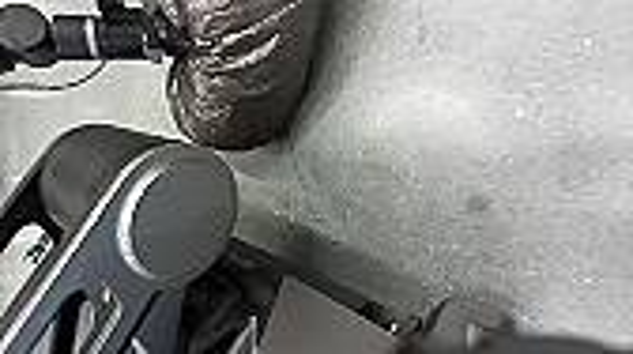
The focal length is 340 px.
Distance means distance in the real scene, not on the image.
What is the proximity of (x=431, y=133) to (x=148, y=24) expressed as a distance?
39.9 cm

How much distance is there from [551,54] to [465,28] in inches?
3.72

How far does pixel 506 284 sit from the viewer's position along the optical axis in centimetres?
38.3

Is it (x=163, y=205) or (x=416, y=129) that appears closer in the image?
(x=163, y=205)

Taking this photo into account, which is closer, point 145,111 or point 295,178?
point 295,178

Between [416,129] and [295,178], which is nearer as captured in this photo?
[416,129]

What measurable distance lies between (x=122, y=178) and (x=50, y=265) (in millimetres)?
79

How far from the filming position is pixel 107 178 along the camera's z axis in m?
0.263

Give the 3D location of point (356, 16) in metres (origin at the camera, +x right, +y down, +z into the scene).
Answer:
(0.056, -0.221, 0.469)

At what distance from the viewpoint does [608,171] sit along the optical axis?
323mm

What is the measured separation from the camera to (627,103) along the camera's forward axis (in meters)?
0.311

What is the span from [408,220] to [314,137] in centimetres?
19.0

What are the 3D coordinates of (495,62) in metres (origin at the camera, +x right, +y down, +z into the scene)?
(0.198, -0.127, 0.374)

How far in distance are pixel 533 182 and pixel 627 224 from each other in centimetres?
8.4

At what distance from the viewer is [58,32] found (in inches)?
18.16

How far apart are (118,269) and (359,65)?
374mm

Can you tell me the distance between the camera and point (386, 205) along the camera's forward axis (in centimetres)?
46.6

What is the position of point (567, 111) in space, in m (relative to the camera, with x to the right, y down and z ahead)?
(0.250, -0.066, 0.338)

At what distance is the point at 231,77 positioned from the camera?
445 millimetres

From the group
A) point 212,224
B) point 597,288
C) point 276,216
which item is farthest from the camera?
point 276,216

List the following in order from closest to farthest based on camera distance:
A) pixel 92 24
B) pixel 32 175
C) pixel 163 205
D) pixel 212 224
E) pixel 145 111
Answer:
1. pixel 163 205
2. pixel 212 224
3. pixel 32 175
4. pixel 92 24
5. pixel 145 111

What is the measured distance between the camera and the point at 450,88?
405mm

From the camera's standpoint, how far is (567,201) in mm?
344
